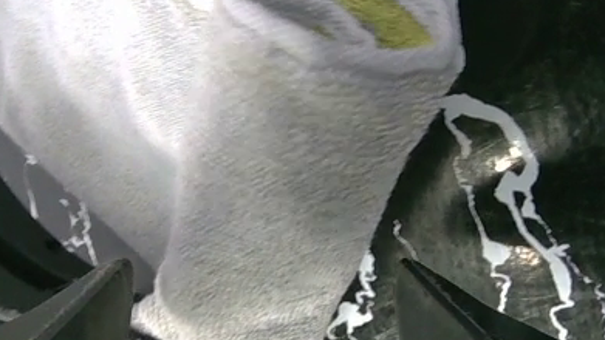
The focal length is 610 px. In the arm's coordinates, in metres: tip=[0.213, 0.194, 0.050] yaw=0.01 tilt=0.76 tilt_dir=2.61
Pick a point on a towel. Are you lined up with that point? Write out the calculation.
Towel: pixel (226, 70)
Spot straight below the gripper: (267, 271)
Error right in the picture: about -0.009 m
Error up in the picture: about 0.050 m
Picture right, in the arm's axes = (cos(yaw), sin(yaw)) = (cos(0.01), sin(0.01)) = (1.000, 0.010)
Picture up, in the arm's axes = (-sin(yaw), cos(yaw)) = (-0.010, 1.000)
Move = error right * picture right + error up * picture up = -0.009 * (1.000, 0.010) + 0.050 * (-0.010, 1.000) = (-0.009, 0.050) m
Goal = tip + move = (0.213, 0.194) + (-0.009, 0.050) = (0.204, 0.244) m
Distance to move = sqrt((-0.009)^2 + 0.050^2) = 0.051 m
Lined up (within 0.02 m)? 0.051 >= 0.02, so no
